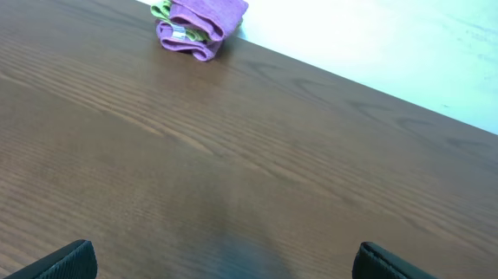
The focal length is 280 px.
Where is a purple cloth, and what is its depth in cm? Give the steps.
Pixel: (212, 16)
Edges: (172, 20), (239, 20)
Size in pixels = 239 - 172 = 67 px
True size ≈ 10.7 cm
Depth = focal length · true size / size in pixels = 280 · 10.7 / 67 = 44.7 cm
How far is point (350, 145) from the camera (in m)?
0.416
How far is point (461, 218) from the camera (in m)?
0.367
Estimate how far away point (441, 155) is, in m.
0.468
